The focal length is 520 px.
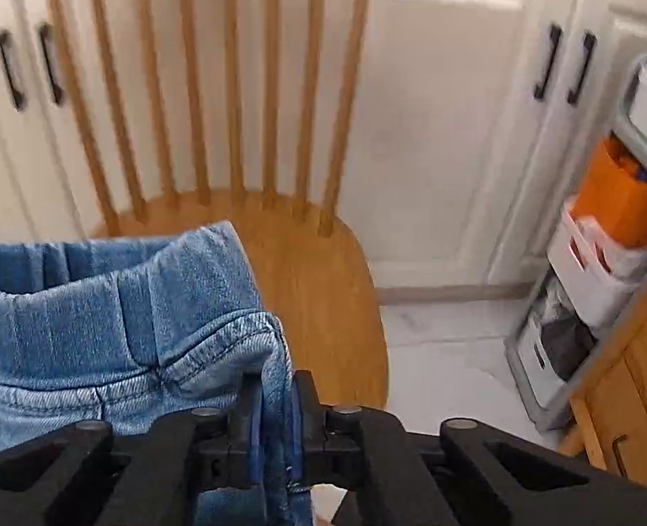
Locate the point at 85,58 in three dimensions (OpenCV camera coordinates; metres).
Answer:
(-0.355, -0.312, 0.699)

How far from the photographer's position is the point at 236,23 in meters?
0.69

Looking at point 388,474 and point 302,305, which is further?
point 302,305

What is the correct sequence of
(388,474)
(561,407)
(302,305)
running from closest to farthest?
(388,474)
(302,305)
(561,407)

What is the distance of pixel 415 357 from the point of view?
1.18m

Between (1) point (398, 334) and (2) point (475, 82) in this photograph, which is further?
(1) point (398, 334)

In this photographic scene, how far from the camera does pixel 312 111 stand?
765 millimetres

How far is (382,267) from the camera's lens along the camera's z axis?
1.19 meters

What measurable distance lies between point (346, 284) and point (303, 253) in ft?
0.27

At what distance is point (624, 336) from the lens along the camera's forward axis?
754 mm

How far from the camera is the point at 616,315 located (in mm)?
821

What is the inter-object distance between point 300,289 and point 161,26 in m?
0.43

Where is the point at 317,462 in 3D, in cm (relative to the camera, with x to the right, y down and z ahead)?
(-0.1, 3.6, 9.2)

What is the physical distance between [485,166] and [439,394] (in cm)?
49.5

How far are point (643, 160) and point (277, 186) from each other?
620 mm

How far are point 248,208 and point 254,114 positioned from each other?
14.8 cm

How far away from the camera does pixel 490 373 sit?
1161 millimetres

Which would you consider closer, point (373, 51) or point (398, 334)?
point (373, 51)

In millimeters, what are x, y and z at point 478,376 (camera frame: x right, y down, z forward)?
(356, 258, 1155)

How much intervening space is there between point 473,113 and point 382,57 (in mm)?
218

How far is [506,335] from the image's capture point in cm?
122.2

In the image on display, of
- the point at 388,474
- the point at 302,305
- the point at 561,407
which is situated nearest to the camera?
the point at 388,474

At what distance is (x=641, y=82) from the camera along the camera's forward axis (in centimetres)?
74.6
